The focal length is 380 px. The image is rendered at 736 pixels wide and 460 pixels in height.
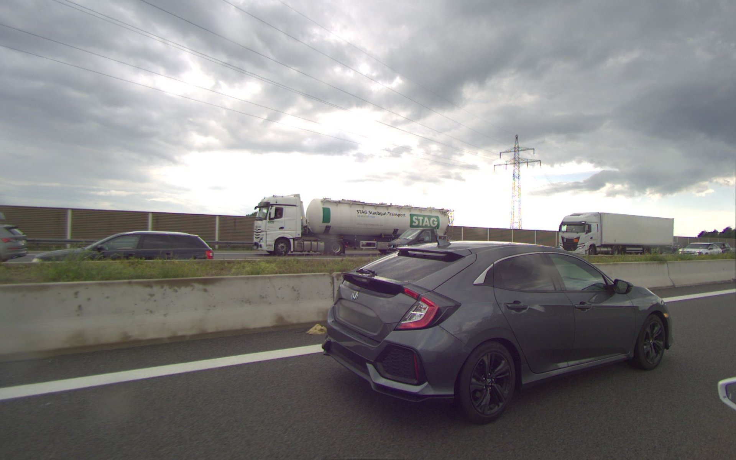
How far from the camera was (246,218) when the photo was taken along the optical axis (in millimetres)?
33926

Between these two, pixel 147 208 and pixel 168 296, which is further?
pixel 147 208

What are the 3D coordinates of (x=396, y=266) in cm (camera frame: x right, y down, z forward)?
(19, 24, 287)

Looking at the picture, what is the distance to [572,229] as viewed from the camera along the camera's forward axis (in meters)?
34.7

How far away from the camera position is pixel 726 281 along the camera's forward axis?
1334 centimetres

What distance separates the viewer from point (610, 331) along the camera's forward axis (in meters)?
5.99

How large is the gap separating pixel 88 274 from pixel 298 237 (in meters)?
20.3

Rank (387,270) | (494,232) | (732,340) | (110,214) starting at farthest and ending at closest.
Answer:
(494,232) → (110,214) → (732,340) → (387,270)

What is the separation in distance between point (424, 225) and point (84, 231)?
25296 mm

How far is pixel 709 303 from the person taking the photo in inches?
350

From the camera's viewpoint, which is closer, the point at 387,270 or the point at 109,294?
the point at 387,270

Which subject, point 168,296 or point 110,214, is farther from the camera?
point 110,214

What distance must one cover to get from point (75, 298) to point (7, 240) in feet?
47.2

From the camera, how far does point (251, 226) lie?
3416cm

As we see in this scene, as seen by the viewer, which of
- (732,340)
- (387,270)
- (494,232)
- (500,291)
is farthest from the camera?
(494,232)

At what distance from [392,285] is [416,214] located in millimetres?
27304

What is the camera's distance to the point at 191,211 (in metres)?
31.4

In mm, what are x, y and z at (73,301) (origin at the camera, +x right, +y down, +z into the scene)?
(-3678, 814, 4659)

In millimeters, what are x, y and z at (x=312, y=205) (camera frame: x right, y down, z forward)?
(-4084, -1856, 26615)

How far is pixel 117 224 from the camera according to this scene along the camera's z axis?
28631 mm

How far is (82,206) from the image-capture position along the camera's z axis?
27.5m

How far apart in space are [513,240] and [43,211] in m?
52.0

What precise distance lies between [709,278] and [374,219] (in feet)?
61.5
